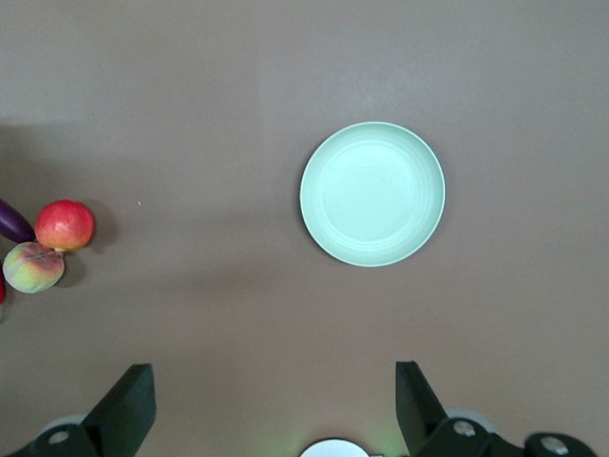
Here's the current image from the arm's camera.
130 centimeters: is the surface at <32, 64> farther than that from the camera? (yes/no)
No
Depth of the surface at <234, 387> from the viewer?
Approx. 72.9 centimeters
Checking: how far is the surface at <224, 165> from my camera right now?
Approx. 65.3 centimeters
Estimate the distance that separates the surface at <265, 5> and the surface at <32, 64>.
Approx. 37.1 centimeters
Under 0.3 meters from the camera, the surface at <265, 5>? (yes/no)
No
